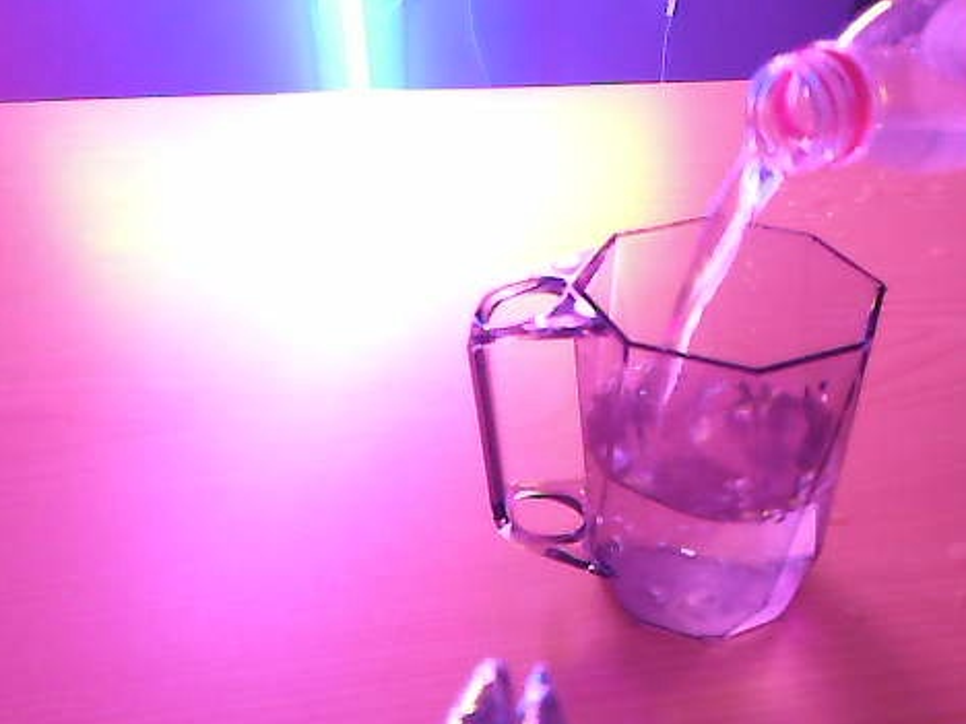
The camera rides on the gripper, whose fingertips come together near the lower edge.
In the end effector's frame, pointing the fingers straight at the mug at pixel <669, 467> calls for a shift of 2.4 centimeters to the right and 6.7 centimeters down.
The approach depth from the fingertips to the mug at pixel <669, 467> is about 12.7 centimeters.
